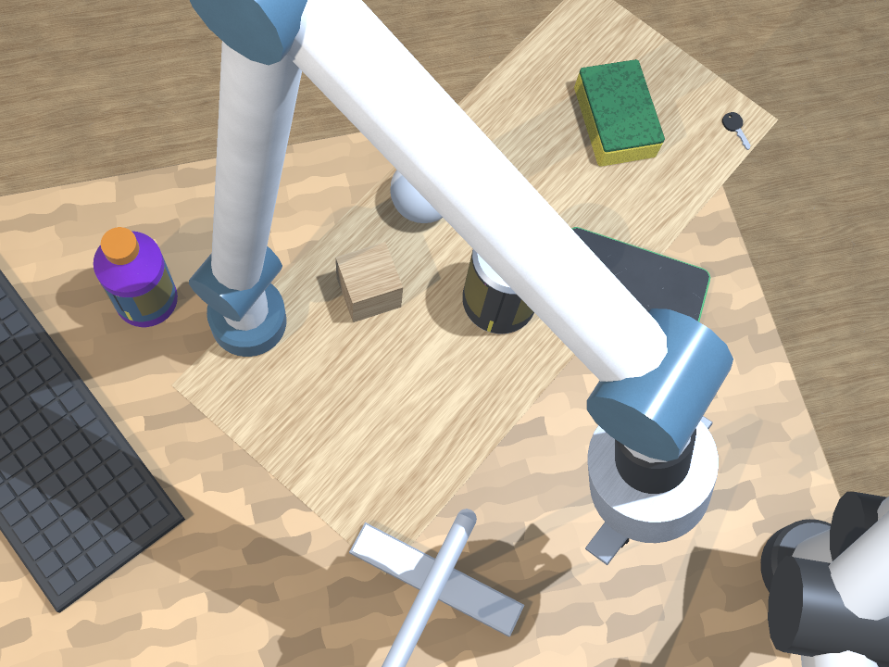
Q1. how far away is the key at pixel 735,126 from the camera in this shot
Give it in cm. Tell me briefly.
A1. In this image, the depth of the key at pixel 735,126 is roughly 114.0cm.

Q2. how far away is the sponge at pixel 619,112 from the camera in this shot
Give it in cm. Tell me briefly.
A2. In this image, the depth of the sponge at pixel 619,112 is roughly 109.6cm.

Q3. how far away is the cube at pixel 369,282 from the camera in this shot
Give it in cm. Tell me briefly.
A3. In this image, the depth of the cube at pixel 369,282 is roughly 99.4cm.

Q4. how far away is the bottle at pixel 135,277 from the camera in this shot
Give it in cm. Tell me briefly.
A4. In this image, the depth of the bottle at pixel 135,277 is roughly 92.9cm.

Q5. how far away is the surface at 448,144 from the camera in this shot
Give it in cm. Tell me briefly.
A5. In this image, the depth of the surface at 448,144 is roughly 49.3cm.

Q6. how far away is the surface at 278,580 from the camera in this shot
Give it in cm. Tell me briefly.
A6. In this image, the depth of the surface at 278,580 is roughly 94.3cm.

